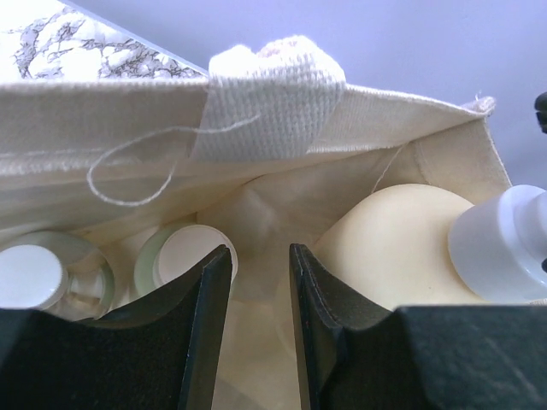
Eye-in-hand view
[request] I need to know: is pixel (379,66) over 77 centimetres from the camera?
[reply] No.
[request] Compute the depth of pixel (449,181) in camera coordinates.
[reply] Around 13.5 centimetres.
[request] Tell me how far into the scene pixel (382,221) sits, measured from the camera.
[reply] Around 12.1 centimetres.
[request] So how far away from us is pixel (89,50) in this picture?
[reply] Around 38.0 centimetres.
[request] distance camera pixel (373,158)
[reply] Around 15.0 centimetres.
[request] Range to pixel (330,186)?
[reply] Around 17.4 centimetres.
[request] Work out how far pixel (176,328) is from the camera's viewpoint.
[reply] Around 6.9 centimetres.
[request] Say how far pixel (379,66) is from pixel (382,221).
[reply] Around 36.0 centimetres.
